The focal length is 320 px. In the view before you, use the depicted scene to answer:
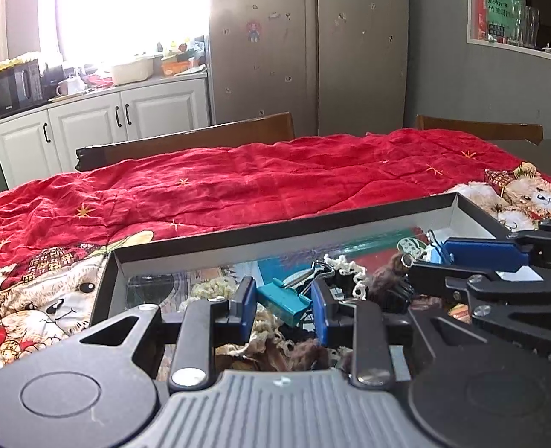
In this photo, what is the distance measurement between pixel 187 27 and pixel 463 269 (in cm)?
205.2

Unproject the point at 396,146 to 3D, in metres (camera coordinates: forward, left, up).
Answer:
(0.497, -0.204, 0.130)

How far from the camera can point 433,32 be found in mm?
1131

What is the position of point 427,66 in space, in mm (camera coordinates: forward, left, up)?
(1244, -717, 739)

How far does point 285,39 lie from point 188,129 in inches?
28.00

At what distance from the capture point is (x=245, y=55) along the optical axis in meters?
1.139

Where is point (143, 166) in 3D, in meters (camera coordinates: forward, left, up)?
(0.443, 0.199, 0.085)

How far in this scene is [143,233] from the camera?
1.000 ft

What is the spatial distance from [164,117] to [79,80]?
58.2 cm

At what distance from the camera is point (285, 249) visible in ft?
0.847

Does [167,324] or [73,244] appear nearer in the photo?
[167,324]

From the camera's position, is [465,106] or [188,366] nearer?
[188,366]

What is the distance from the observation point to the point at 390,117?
141.8cm

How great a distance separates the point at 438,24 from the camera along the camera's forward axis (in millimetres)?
1087

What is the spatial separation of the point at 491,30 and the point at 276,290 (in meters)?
1.298

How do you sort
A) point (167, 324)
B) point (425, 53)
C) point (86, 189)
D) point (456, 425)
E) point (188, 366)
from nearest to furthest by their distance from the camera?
1. point (456, 425)
2. point (188, 366)
3. point (167, 324)
4. point (86, 189)
5. point (425, 53)

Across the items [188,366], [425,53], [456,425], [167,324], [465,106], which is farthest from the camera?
[425,53]

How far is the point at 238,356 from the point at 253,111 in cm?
124.3

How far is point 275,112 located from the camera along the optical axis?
1289mm

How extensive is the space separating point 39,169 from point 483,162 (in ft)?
6.617

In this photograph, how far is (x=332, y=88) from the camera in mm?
1286

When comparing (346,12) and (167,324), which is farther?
(346,12)

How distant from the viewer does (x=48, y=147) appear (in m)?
1.417
